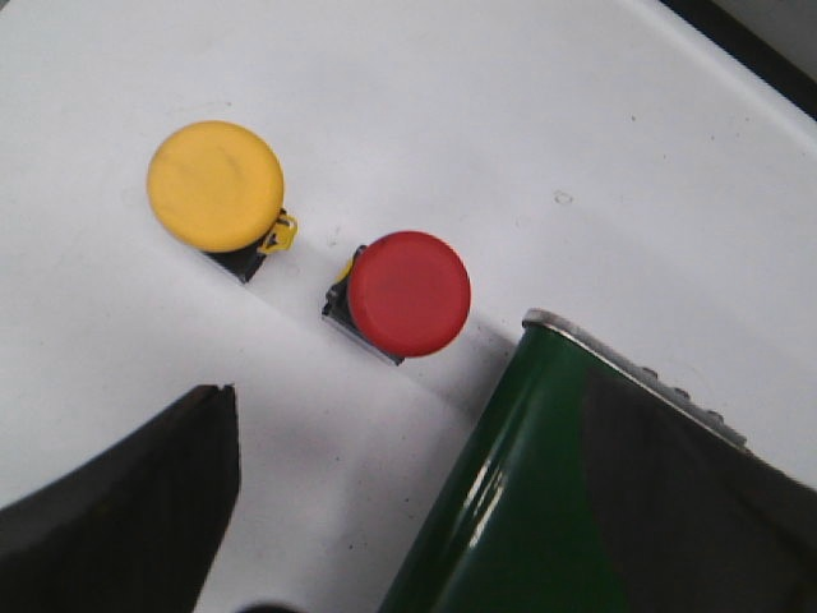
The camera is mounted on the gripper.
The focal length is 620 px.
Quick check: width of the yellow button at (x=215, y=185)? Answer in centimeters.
Somewhere near 3.8 cm.
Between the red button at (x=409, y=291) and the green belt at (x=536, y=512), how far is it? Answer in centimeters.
About 8.0 cm.
